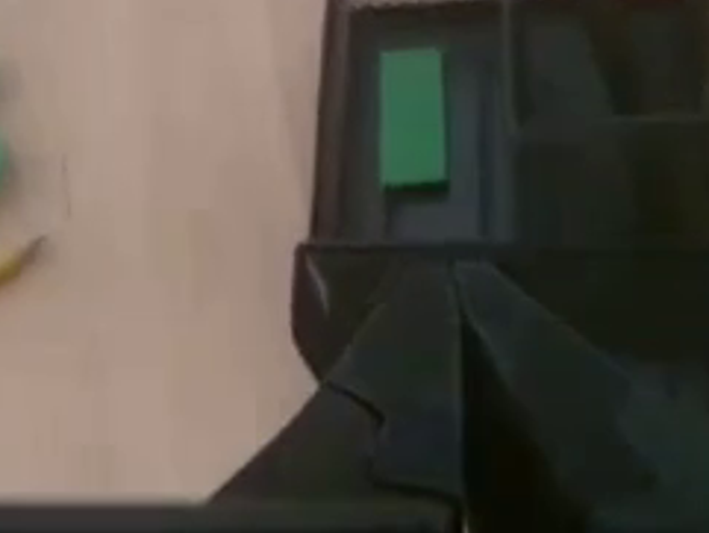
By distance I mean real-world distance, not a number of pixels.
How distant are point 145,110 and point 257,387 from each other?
0.337 ft

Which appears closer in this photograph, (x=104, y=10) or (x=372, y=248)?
(x=372, y=248)

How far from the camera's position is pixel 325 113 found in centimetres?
27.4

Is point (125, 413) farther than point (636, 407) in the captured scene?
Yes

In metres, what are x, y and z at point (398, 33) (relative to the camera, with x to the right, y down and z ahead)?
(0.013, -0.072, 0.292)

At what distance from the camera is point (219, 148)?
0.300 m

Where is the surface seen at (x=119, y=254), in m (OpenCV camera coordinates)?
(-0.071, -0.004, 0.292)

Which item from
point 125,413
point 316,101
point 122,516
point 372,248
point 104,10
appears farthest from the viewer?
point 104,10

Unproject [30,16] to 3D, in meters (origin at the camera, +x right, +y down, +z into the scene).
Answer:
(-0.116, -0.089, 0.336)

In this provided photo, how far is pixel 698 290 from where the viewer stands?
0.226 meters

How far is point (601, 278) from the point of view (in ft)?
0.747

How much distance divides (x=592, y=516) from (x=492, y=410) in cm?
2.0

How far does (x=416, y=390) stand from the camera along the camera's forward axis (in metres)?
0.078

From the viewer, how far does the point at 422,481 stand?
2.59 inches

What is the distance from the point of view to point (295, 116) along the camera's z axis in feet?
0.985

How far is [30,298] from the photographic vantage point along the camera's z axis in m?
0.291

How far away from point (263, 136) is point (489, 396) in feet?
0.743

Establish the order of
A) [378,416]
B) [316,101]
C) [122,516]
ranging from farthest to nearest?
[316,101] → [378,416] → [122,516]

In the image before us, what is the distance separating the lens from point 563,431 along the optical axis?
7.2cm

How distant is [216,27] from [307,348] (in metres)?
0.128

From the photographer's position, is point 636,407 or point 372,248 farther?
point 372,248

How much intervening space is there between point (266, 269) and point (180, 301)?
1.04 inches

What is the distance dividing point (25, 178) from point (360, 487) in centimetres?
27.0
